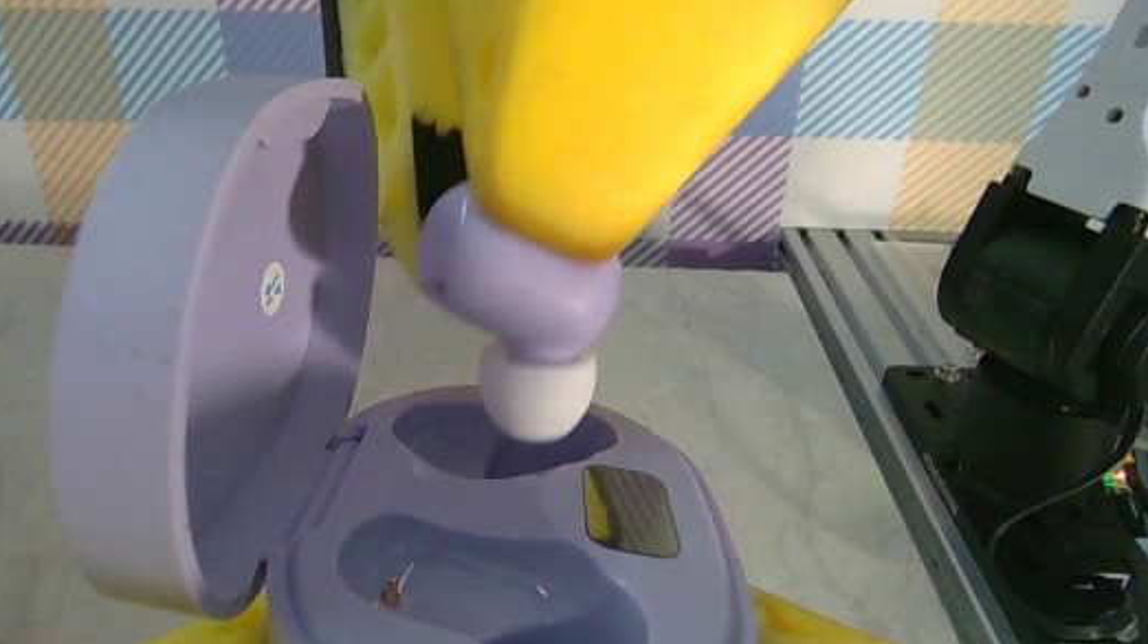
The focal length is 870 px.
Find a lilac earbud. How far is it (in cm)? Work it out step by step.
Location: (546, 302)
Endpoints: (420, 276), (595, 362)
Span in pixels = sqrt((595 - 420)^2 + (362 - 276)^2) = 195 px
Actual span ≈ 2.0 cm
Depth = focal length * actual span / span in pixels = 870 * 2.0 / 195 = 8.9 cm
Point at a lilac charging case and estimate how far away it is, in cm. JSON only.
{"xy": [515, 631], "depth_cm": 6.8}
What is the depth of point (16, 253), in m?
0.648
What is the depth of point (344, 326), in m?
0.100
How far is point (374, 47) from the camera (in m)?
0.113
